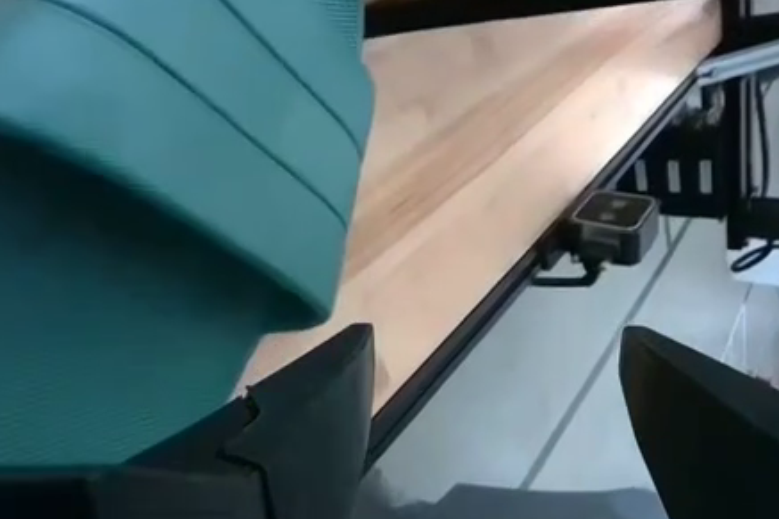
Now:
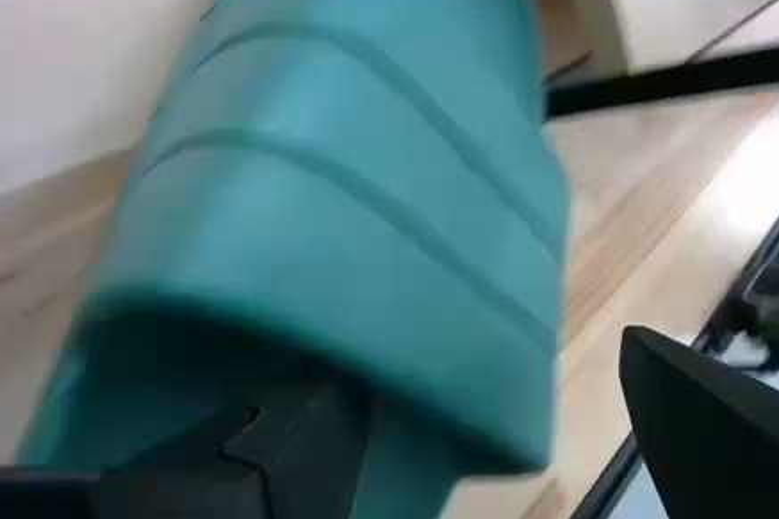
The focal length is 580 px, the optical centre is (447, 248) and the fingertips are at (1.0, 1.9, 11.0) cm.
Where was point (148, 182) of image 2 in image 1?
out of view
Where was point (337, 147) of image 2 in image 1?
[119, 15]
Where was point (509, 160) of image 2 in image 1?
[307, 59]
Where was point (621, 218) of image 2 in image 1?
[455, 135]
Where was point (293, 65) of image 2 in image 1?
out of view
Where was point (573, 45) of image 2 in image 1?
out of view
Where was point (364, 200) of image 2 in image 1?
[152, 67]
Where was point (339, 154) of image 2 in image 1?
[121, 22]
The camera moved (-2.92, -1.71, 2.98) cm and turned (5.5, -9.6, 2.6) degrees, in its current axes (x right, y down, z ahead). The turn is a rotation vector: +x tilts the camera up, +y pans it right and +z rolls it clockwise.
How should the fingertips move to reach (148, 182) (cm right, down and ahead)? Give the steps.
In image 1: out of view, so can't triangulate
Estimated depth ≈ 9.4 cm
Right of the camera = (x − centre x) × depth ÷ focal length = (148 − 447) × 9.4 ÷ 580 = -4.8 cm
Down from the camera = (y − centre y) × depth ÷ focal length = (182 − 248) × 9.4 ÷ 580 = -1.1 cm
From the fingertips = (right, down, depth) − fingertips = (-4.8, -1.1, 9.4) − (1.0, 1.9, 11.0) = (-5.8, -3.0, -1.6) cm
If I closed now, would that point be between the fingertips? no
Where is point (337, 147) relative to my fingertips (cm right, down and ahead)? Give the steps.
In image 1: (119, 15)
Lens distortion: small
Corrected for the turn = (119, 15) rotated by (-5.5, 9.6, -2.6) degrees = (237, 103)
Parallax in x = 237 − 337 = -100 px
Pixels from centre = 237 − 447 = -210 px
Depth = (focal length × move right − pixels from centre × move ahead) ÷ parallax = (580 × (-2.92) − (-210) × 2.98) ÷ (-100) = (-1693.6 − (-625.8)) ÷ (-100) = -1067.8 ÷ (-100) = 10.7 cm
Right of the camera = (x − centre x) × depth ÷ focal length = (337 − 447) × 10.7 ÷ 580 = -2.0 cm
Down from the camera = (y − centre y) × depth ÷ focal length = (147 − 248) × 10.7 ÷ 580 = -1.9 cm
From the fingertips = (right, down, depth) − fingertips = (-2.0, -1.9, 10.7) − (1.0, 1.9, 11.0) = (-3.0, -3.8, -0.3) cm
If I closed now, would that point be between the fingertips? no
